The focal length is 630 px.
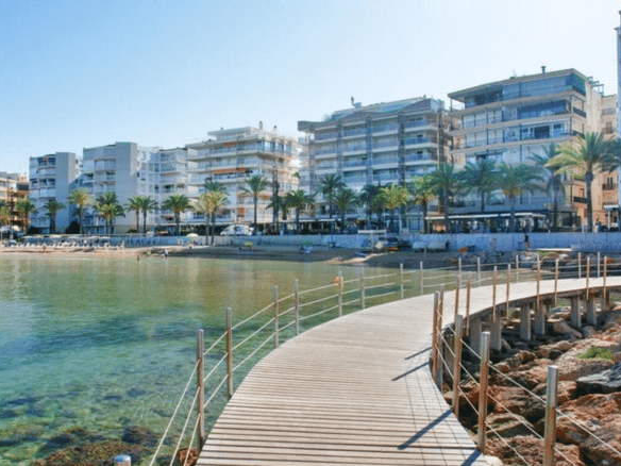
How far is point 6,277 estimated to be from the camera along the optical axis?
50220 mm

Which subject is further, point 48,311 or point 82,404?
point 48,311

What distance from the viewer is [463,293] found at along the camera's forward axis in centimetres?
2370

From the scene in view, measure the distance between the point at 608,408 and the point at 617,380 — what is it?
145 cm

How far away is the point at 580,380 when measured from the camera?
13.4 metres

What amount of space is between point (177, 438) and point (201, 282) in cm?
3401

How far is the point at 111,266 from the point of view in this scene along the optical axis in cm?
6554

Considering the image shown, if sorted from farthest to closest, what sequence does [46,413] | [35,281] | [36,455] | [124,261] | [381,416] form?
[124,261] > [35,281] > [46,413] > [36,455] > [381,416]

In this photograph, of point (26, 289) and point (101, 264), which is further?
point (101, 264)

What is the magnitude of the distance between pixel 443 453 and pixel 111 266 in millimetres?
61962

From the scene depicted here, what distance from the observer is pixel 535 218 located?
8050 cm

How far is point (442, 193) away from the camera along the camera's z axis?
271 feet

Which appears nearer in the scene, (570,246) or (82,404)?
(82,404)

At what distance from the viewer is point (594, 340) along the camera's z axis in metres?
18.3

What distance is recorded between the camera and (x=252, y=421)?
8.59 m

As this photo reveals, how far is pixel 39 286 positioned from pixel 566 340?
33616 mm

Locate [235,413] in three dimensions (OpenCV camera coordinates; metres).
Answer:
(-1.07, 2.55, 8.90)

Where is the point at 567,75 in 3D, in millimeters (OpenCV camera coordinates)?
(30930, -19323, 82925)

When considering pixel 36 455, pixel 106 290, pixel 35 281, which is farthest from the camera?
pixel 35 281

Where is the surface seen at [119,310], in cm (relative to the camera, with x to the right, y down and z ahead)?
(-922, 374, 2968)

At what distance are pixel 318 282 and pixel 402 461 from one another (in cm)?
3884

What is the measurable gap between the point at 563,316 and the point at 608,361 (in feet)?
41.3

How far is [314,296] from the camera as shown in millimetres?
36245
